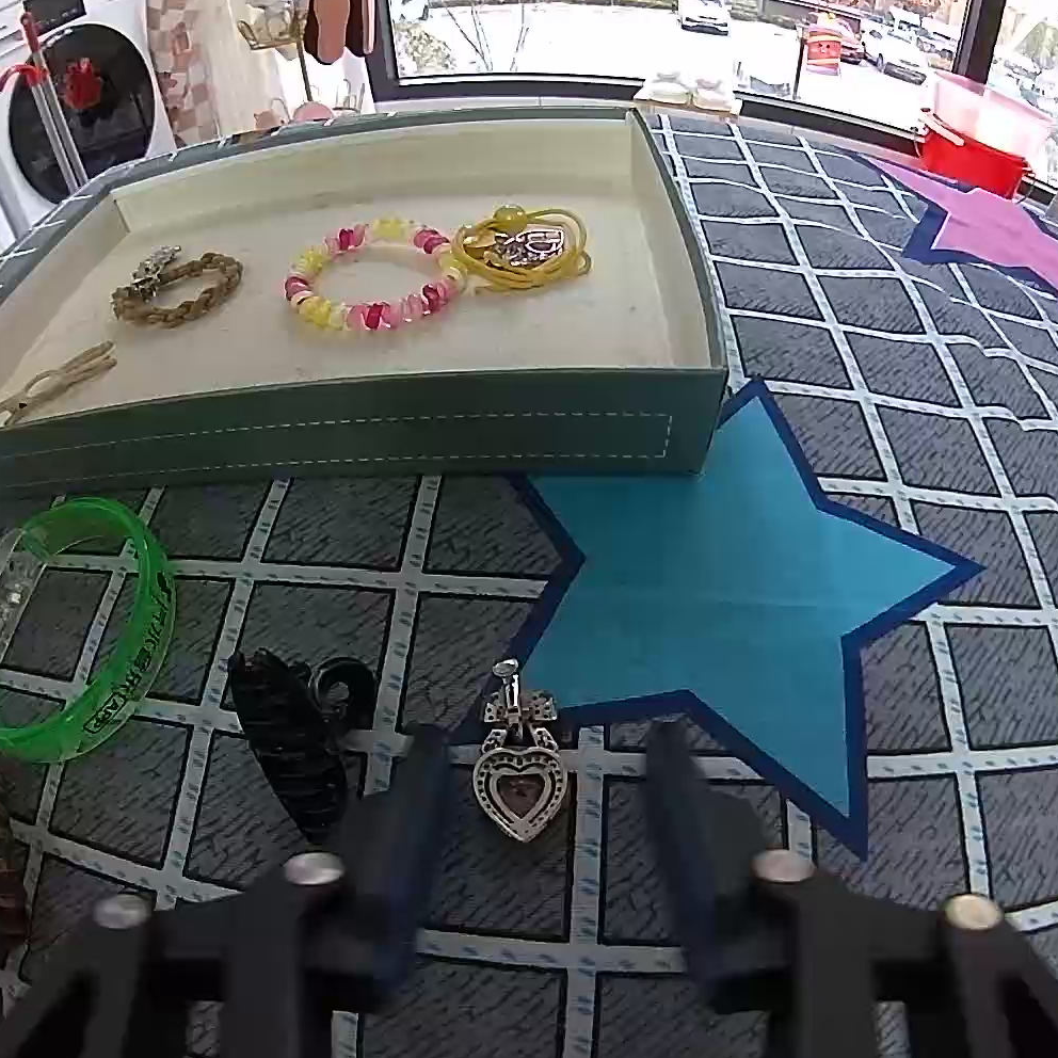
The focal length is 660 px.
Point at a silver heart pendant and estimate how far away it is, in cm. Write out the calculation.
Location: (522, 782)
Opposite edges: (481, 750), (558, 750)
Size in pixels = 558 - 481 = 77 px
Actual size ≈ 1.5 cm
Distance from the camera = focal length * actual size / size in pixels = 660 * 1.5 / 77 = 12.9 cm
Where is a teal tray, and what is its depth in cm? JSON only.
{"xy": [306, 451], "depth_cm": 15.8}
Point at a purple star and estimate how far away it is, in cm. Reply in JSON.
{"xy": [1010, 238], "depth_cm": 26.8}
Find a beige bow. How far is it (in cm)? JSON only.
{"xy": [55, 382], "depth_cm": 19.2}
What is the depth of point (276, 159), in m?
0.26
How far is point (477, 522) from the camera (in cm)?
16.0
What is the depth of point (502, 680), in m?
0.14
